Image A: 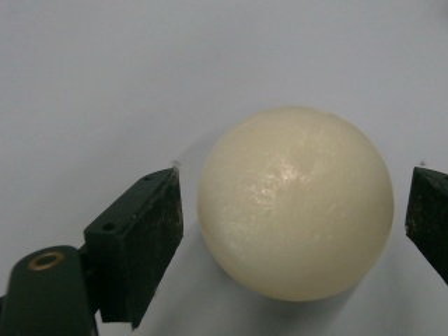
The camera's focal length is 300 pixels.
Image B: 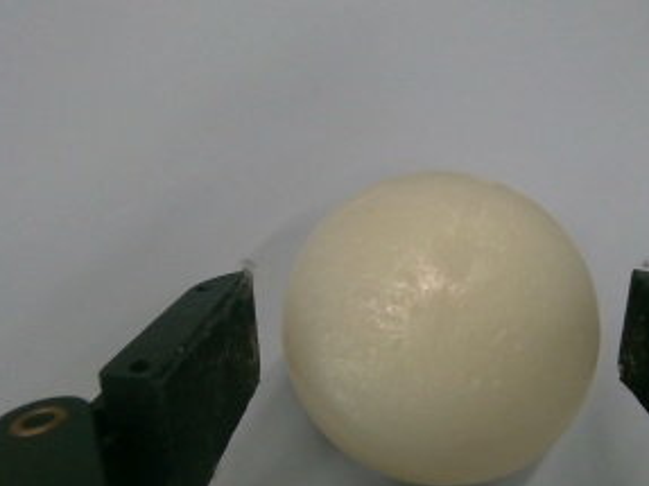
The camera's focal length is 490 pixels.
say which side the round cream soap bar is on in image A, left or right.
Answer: Right.
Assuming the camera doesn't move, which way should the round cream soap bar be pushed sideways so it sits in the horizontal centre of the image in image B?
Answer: Left.
